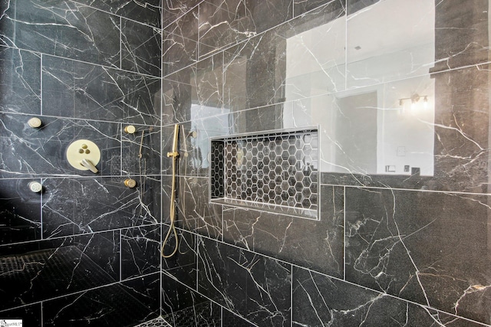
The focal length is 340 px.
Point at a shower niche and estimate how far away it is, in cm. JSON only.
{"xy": [267, 171], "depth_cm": 146.5}
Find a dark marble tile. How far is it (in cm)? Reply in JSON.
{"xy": [292, 234], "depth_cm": 129.4}
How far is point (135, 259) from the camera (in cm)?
195.4
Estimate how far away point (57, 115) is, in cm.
167.9
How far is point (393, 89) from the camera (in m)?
1.02
